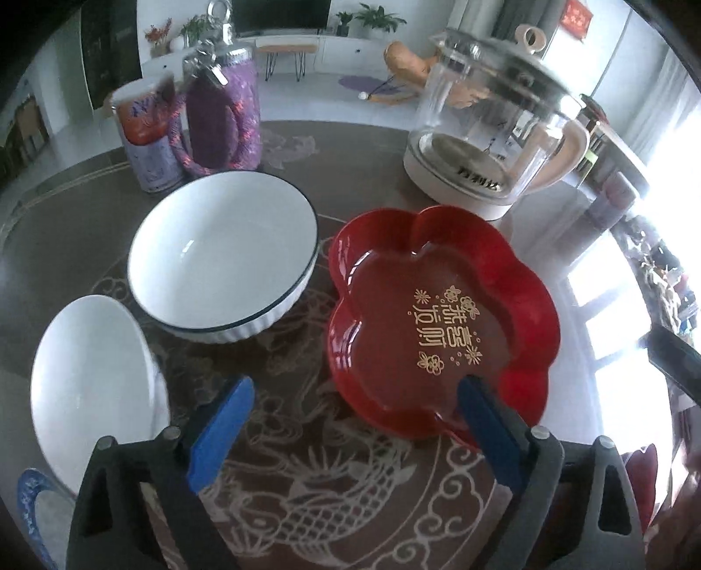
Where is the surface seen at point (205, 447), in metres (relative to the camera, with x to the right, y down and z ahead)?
(-0.046, 0.045, 0.064)

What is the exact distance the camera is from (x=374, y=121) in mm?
1403

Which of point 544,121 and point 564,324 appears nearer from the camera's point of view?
point 544,121

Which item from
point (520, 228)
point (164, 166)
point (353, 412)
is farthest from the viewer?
point (520, 228)

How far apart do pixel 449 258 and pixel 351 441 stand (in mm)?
156

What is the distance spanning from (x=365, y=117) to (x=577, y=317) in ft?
5.480

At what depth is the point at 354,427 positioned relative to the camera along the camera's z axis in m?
0.153

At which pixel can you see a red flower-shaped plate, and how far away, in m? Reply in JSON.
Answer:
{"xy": [443, 320], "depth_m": 0.191}

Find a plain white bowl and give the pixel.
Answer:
(94, 386)

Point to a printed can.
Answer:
(147, 136)

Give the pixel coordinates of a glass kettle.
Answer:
(491, 127)

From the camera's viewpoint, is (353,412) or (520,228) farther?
(520,228)

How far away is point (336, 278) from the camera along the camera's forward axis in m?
0.154

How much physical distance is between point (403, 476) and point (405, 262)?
15.2 centimetres

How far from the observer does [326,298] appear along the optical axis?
0.191 m

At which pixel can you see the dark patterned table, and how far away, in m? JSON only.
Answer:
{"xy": [377, 491], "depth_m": 0.135}

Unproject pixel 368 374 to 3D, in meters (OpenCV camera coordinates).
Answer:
(0.009, 0.045, 0.164)

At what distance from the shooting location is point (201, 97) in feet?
0.448

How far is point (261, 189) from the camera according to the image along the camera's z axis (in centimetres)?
15.6

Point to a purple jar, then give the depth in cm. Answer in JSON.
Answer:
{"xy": [224, 101], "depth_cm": 14.7}

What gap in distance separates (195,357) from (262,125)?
310mm

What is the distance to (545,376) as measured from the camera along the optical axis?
14.9 centimetres

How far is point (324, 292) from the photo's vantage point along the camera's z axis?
0.193 m
